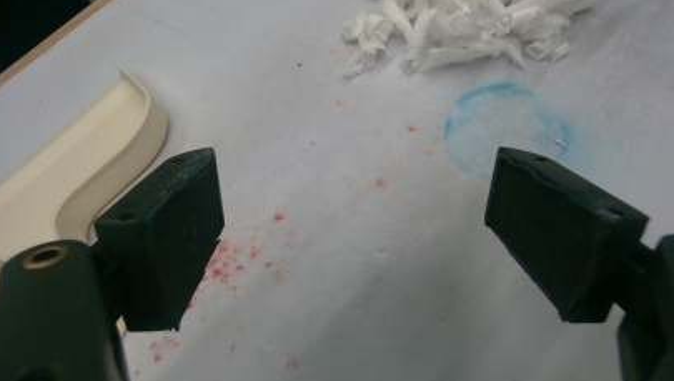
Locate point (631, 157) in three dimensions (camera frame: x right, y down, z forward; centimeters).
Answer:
(10.1, -1.1, 12.3)

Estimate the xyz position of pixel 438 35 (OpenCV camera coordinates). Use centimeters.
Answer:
(5.0, -7.7, 17.9)

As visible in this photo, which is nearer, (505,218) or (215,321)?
(505,218)

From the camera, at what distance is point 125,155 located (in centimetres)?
18.4

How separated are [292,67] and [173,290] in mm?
158

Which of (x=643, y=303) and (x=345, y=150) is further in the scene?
(x=345, y=150)

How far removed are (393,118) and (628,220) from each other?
108 millimetres

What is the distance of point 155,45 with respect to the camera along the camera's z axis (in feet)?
0.89

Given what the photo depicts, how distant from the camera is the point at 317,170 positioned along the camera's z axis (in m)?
0.16

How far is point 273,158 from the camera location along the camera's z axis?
0.17 m

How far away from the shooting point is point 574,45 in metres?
0.15

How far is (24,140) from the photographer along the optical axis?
26.1 cm

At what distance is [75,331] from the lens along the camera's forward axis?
5.1 cm

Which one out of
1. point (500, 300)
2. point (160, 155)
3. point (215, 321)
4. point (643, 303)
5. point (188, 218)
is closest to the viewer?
point (643, 303)

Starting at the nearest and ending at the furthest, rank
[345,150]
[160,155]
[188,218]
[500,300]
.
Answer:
[188,218], [500,300], [345,150], [160,155]

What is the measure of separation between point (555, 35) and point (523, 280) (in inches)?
4.32

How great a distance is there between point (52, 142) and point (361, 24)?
21.8 cm

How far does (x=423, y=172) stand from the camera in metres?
0.14

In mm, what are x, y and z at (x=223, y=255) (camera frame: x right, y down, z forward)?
(-48, 28, 154)

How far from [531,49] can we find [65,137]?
0.28 metres

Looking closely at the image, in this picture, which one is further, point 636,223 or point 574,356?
point 574,356

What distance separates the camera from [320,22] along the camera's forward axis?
0.723 feet

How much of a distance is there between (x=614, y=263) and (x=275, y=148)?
141mm
